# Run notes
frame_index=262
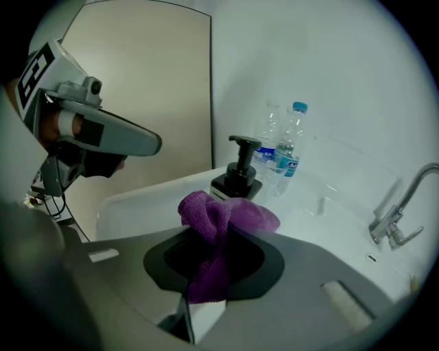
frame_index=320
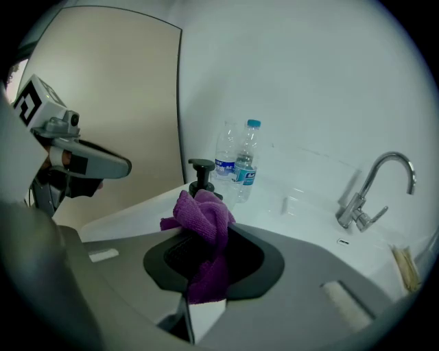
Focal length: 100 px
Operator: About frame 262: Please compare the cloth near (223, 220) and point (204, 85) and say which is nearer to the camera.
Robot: The nearer one is the cloth near (223, 220).
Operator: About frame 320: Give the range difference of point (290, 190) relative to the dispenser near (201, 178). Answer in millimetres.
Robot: Point (290, 190) is farther by 167 millimeters.
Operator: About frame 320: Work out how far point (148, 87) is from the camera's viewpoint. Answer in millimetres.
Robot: Around 391 millimeters.
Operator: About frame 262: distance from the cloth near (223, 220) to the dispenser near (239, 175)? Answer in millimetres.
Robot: That's roughly 73 millimeters.
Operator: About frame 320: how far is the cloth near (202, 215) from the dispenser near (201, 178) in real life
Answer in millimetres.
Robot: I'd say 87 millimeters.
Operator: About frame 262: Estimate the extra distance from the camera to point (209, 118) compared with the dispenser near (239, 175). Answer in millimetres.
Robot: Roughly 414 millimeters.
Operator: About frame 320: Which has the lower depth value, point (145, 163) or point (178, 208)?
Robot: Going with point (178, 208).
